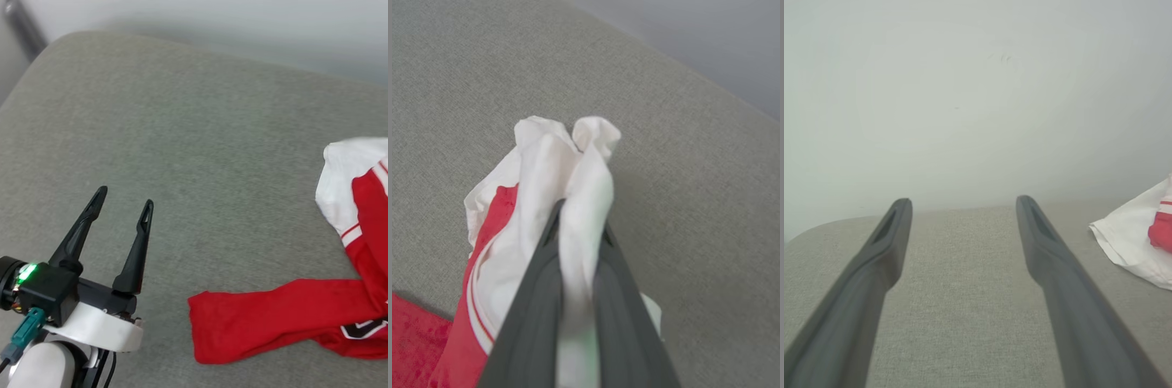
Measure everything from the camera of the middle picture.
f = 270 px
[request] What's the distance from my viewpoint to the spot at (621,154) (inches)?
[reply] 9.3in from the camera.
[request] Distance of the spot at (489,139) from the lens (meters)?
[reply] I'd say 0.246m.
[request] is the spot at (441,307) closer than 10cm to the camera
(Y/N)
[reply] N
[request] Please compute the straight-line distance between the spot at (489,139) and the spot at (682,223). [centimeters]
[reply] The distance is about 18.9cm.
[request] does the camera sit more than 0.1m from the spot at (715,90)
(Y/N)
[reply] Y
